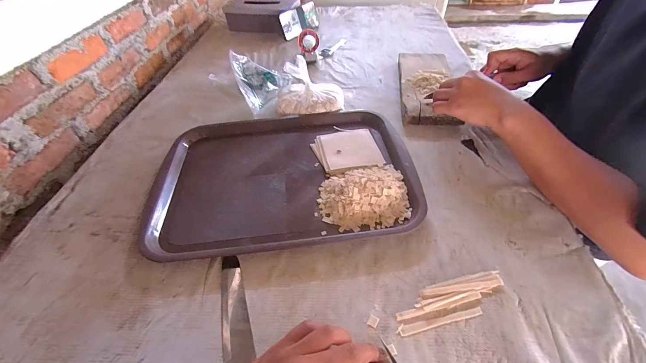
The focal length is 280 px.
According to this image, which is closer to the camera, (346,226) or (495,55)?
(346,226)

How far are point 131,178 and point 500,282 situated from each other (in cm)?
59.4

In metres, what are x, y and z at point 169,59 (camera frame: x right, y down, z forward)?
(-0.495, -0.392, 0.916)

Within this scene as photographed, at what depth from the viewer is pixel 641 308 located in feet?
3.586

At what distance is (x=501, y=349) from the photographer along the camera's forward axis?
300 mm

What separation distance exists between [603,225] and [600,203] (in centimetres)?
2.9

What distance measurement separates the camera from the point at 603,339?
0.302 meters

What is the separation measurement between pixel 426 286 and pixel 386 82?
0.524 meters

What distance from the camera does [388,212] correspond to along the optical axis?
0.417 m

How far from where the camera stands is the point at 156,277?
1.237 feet

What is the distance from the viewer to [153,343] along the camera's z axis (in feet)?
1.054

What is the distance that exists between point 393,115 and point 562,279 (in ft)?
1.310

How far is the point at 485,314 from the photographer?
0.323 m

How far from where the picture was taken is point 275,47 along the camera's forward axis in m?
0.896

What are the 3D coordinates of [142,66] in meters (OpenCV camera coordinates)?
(-0.497, -0.319, 0.787)

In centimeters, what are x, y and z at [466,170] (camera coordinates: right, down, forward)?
(24.6, -1.9, 48.7)

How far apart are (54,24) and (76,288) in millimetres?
320

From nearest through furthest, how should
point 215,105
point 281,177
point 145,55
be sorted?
point 281,177
point 215,105
point 145,55

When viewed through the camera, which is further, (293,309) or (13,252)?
(13,252)

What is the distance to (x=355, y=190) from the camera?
419 mm

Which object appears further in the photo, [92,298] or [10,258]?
[10,258]

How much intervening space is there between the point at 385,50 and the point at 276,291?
2.441ft

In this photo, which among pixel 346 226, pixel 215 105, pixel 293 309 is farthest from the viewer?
pixel 215 105
